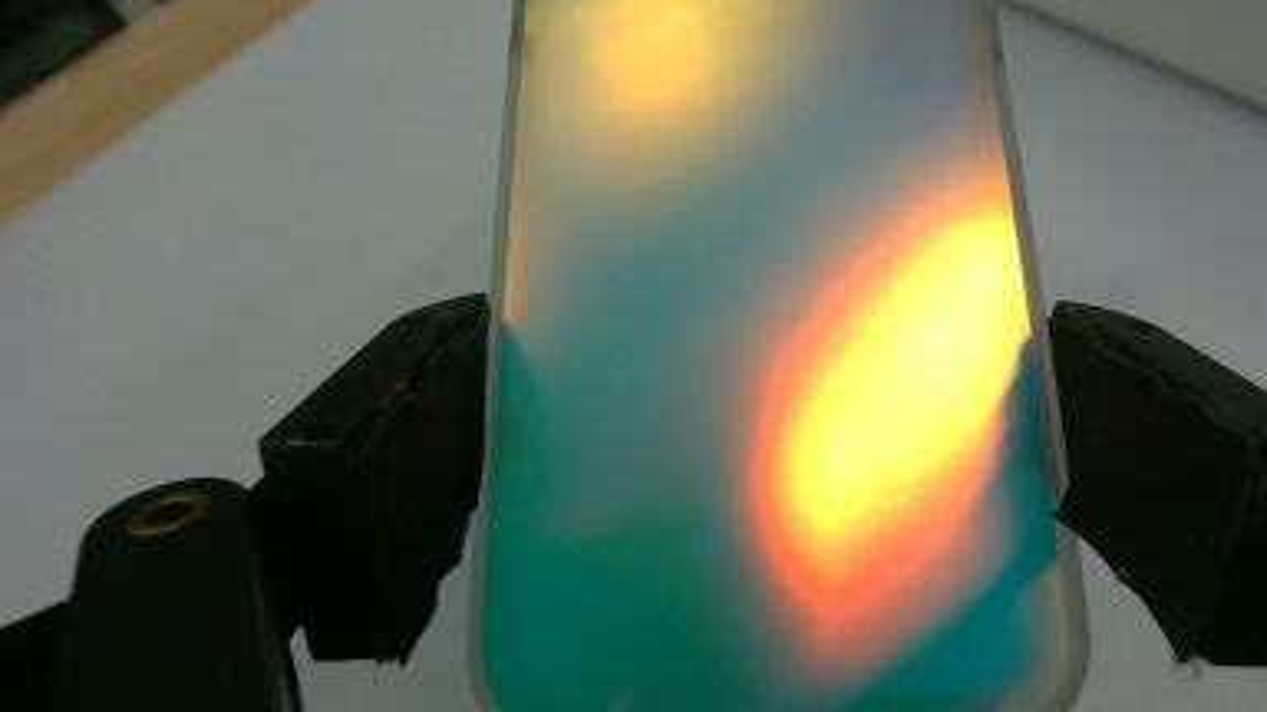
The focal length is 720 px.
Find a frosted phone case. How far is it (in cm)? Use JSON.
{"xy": [773, 545], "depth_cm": 8.2}
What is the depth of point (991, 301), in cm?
8.7
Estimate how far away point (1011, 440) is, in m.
0.08
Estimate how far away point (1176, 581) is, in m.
0.07
